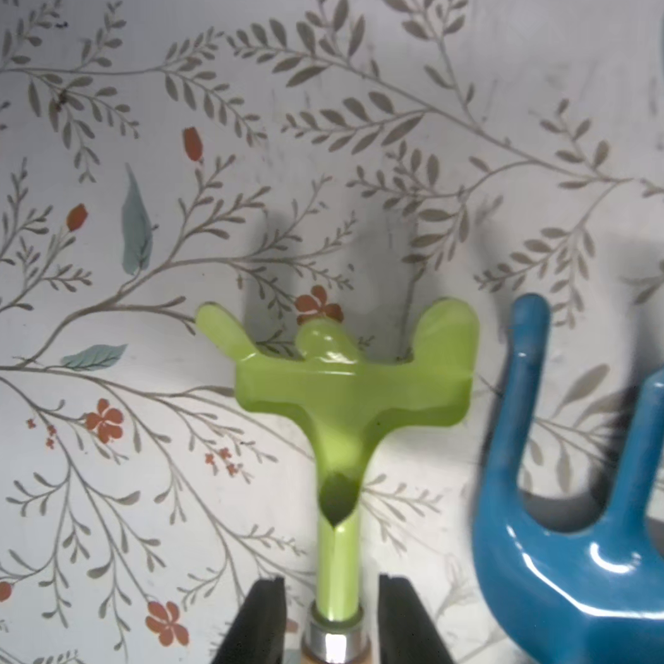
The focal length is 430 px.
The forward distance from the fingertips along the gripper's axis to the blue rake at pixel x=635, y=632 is 0.007 m.
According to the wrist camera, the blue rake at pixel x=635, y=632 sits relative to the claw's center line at 0.023 m down.
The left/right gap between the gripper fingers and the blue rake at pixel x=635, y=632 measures 0.082 m to the right.
